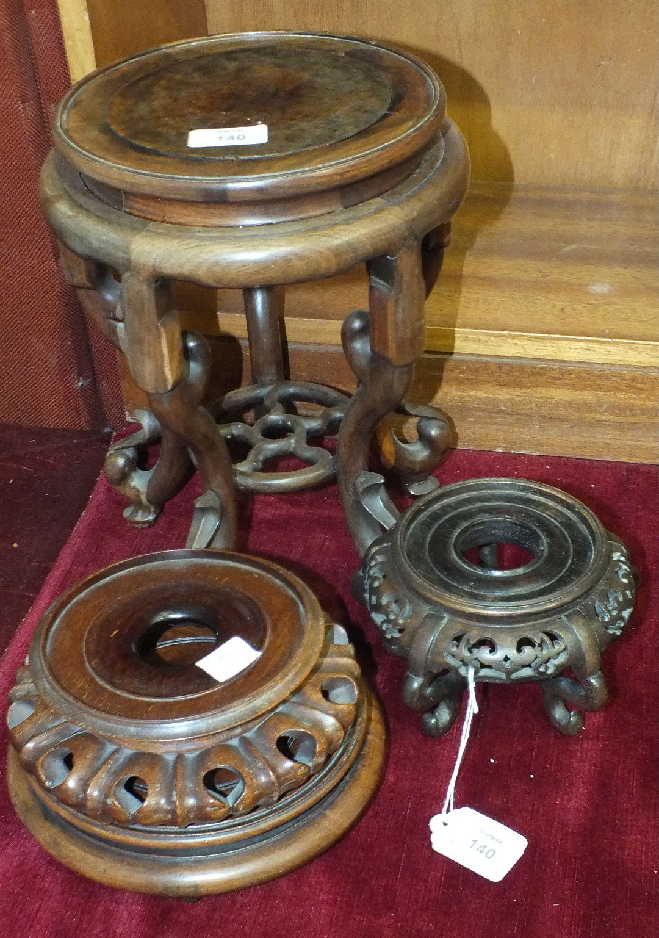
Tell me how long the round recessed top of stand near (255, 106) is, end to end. 18 cm
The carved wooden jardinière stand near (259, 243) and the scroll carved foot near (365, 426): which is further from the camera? the scroll carved foot
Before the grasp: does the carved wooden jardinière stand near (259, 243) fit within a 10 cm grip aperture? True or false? false
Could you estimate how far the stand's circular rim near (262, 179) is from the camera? 67 cm
